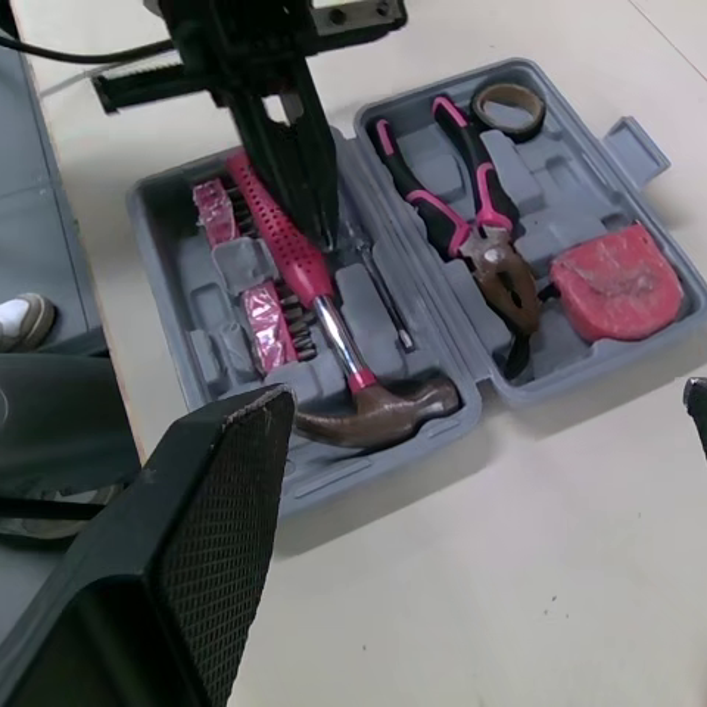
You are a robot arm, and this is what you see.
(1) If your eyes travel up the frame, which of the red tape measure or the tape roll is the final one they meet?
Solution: The tape roll
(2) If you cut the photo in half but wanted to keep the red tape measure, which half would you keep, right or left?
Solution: Right
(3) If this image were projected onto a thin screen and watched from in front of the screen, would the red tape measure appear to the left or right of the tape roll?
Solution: Right
